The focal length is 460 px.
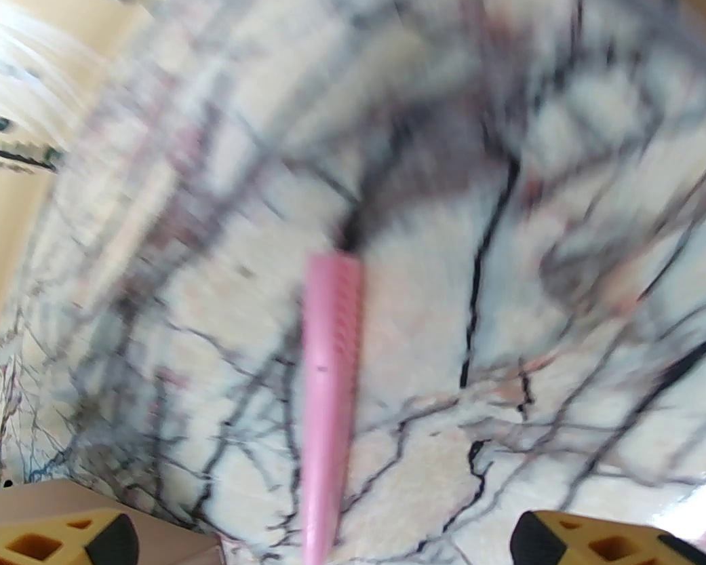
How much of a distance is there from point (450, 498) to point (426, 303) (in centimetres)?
7.9

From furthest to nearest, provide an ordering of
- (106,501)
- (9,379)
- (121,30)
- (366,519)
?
(9,379) > (121,30) > (106,501) > (366,519)

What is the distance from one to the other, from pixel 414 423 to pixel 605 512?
8.8 centimetres

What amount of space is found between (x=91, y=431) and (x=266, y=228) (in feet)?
0.785

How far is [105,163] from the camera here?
1.011 feet

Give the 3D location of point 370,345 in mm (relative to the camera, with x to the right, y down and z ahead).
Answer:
(7, 26, 186)

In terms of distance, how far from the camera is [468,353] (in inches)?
6.49

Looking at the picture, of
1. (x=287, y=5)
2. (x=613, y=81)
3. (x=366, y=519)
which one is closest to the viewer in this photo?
(x=613, y=81)

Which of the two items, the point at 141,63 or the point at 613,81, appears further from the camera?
the point at 141,63

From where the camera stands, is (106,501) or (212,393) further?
(106,501)

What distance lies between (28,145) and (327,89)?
0.352 m

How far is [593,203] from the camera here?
0.468 feet

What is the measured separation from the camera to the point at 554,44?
0.149 m

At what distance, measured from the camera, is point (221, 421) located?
0.747 feet

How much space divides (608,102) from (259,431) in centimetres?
21.3

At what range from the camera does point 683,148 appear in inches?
4.86

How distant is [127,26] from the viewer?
1.072 feet

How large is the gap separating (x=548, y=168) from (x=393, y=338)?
0.294ft

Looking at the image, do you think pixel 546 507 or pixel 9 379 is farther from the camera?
pixel 9 379

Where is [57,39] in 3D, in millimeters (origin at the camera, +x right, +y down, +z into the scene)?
(-257, -217, 290)

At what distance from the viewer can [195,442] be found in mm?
238

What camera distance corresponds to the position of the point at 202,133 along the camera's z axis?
9.72 inches

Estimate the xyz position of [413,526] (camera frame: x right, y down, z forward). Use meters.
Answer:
(0.027, 0.102, 0.170)
